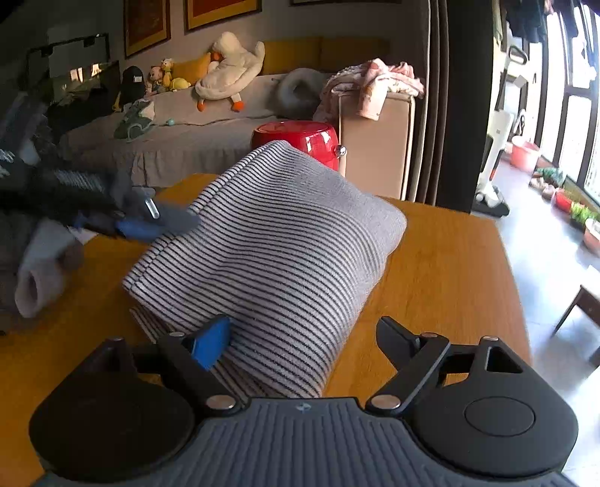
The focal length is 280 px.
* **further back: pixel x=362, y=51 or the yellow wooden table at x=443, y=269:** Pixel x=362, y=51.
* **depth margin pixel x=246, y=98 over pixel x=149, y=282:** 132.5cm.
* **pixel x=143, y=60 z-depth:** 178.1cm.
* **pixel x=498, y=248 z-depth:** 28.0cm.
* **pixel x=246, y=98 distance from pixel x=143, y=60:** 142.8cm.
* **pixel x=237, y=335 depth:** 12.3cm.
